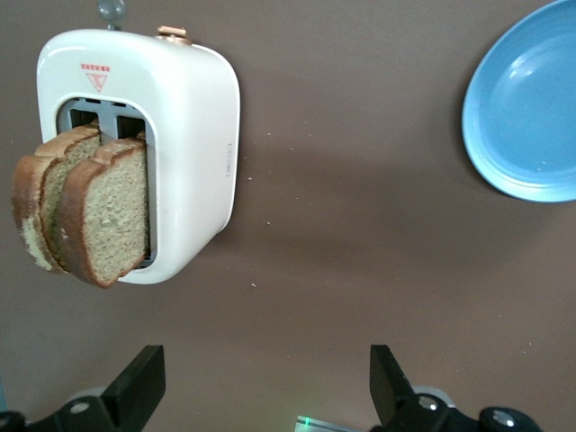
- The gripper should back off from the white toaster; which way should it move sideways?
- Right.
- Keeping the white toaster where it is, which way must the blue plate at (518, 114) be moved to reach it, right or left?
- Left.
- which way should the gripper go, right or left, to give the toast slice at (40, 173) more room?
- Right.
- To get to the toast slice, what vertical direction in the photo does the white toaster need to move in?
- Down.
